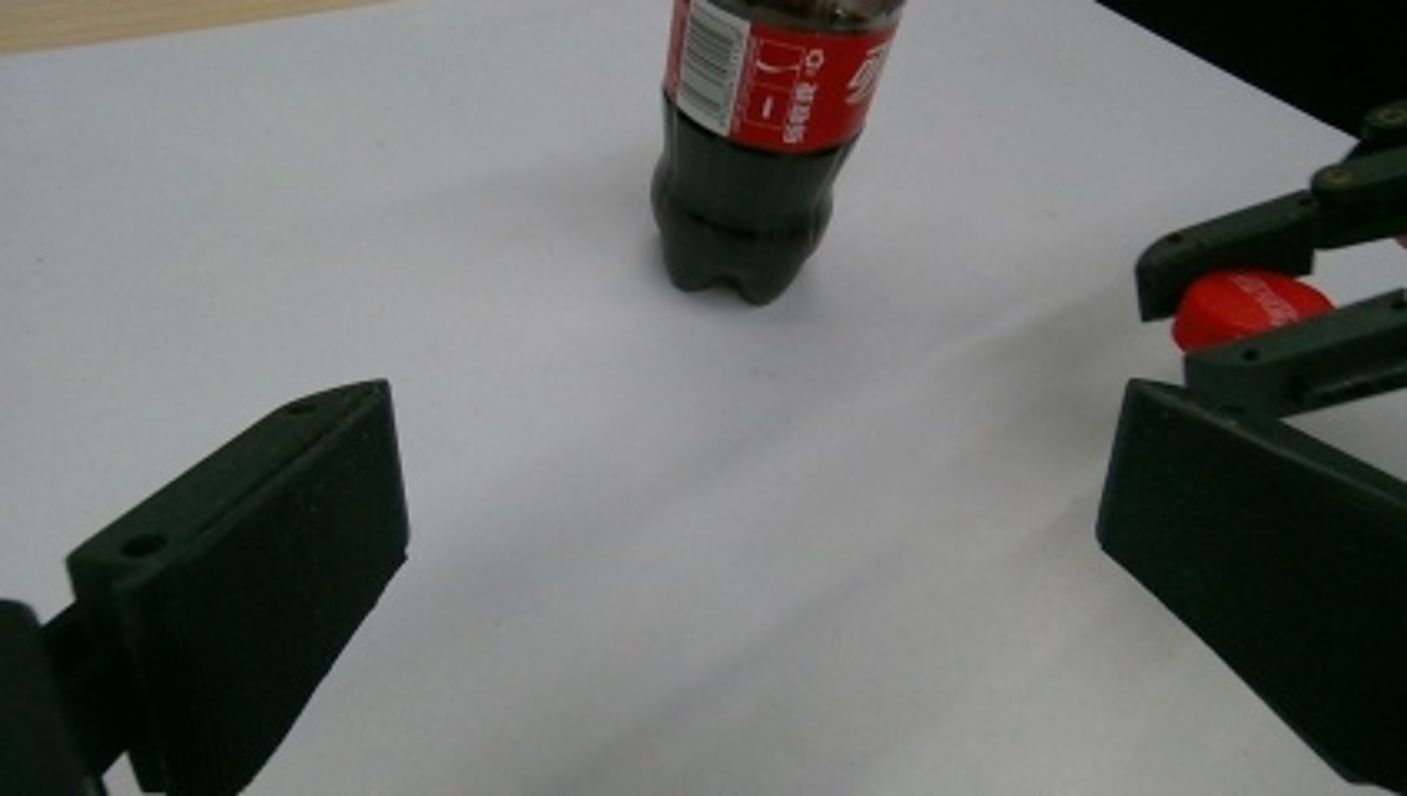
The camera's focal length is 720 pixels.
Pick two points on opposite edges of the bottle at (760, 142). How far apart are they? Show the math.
Physical size ≈ 5.4 cm
Edge pixels: (664, 129), (848, 155)
Apparent size = √((848 − 664)² + (155 − 129)²) = 186 px
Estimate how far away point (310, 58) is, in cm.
30.3
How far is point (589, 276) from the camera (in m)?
0.247
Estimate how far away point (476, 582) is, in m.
0.175
